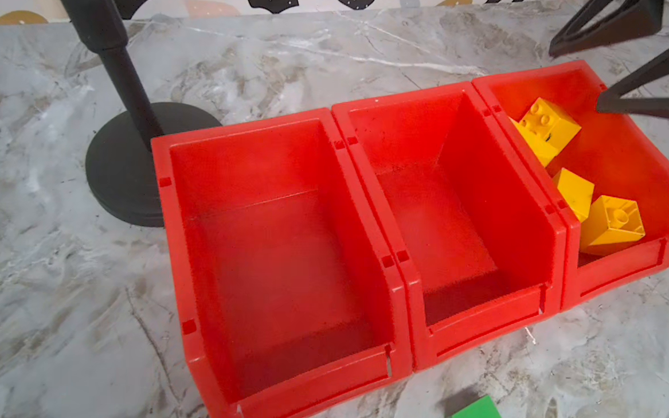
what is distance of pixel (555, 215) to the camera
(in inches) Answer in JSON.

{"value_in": 9.8}

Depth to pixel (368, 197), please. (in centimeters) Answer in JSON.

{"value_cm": 25.1}

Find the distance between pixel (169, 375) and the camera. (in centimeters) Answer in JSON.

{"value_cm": 26.3}

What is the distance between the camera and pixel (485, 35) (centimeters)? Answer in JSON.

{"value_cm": 48.4}

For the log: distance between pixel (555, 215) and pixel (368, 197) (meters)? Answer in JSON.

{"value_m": 0.128}

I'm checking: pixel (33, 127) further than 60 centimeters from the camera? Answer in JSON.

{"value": false}

